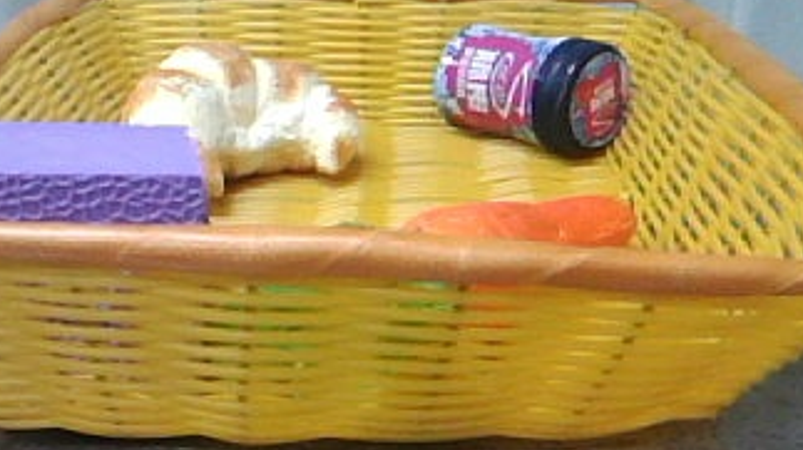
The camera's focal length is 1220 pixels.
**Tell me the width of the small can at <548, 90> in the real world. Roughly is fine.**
The real-world width of the small can at <548, 90> is close to 0.04 meters.

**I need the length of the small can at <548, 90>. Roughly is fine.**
Physically, the small can at <548, 90> is about 0.09 meters in length.

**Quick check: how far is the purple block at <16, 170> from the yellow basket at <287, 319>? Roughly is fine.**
Between the purple block at <16, 170> and the yellow basket at <287, 319>, the distance is 0.08 meters.

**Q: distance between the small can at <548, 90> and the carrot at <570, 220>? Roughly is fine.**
The Euclidean distance from the small can at <548, 90> to the carrot at <570, 220> measures 0.16 meters.

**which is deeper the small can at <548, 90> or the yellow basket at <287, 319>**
When the small can at <548, 90> and the yellow basket at <287, 319> are compared by camera distance, the farther is the small can.

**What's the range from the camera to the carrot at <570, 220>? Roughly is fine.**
Measured from the camera, the carrot at <570, 220> is 0.38 meters away.

